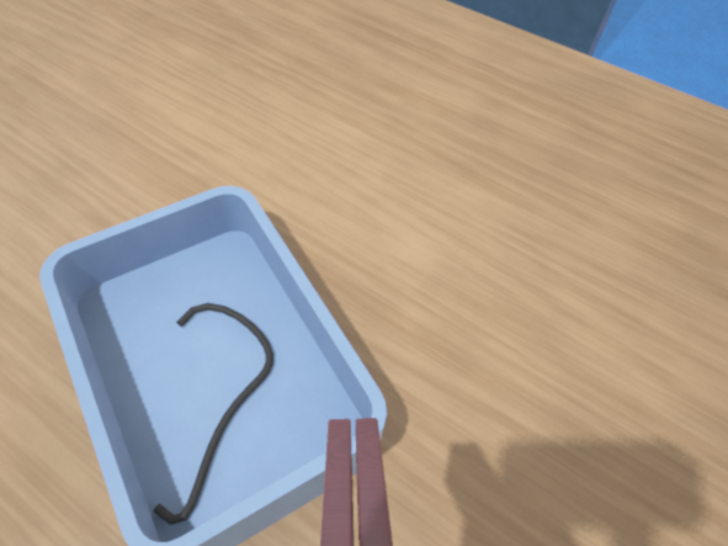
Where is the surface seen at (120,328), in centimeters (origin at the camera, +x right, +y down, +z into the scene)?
(-11.9, 2.7, 26.7)

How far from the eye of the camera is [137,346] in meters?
0.262

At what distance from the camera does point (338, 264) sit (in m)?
0.299

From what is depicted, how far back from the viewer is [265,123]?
0.360 metres

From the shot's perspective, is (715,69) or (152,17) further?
(715,69)

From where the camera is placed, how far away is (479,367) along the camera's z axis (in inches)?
10.55

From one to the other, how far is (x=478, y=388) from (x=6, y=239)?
0.857 feet

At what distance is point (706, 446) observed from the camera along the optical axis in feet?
0.826

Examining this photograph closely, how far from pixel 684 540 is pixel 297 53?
0.369 metres

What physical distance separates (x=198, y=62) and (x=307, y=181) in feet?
0.468

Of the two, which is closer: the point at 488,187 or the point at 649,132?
the point at 488,187

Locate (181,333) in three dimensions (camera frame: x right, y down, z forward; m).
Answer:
(-0.089, 0.029, 0.267)

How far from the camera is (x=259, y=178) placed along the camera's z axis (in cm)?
33.2

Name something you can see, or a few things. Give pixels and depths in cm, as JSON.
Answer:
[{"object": "tray", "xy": [201, 369], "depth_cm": 25.7}]

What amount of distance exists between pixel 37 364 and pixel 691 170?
1.275 feet

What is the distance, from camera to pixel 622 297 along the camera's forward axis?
295 millimetres

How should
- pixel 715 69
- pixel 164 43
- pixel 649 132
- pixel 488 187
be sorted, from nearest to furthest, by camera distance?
pixel 488 187, pixel 649 132, pixel 164 43, pixel 715 69

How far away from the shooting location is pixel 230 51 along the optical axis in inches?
15.86
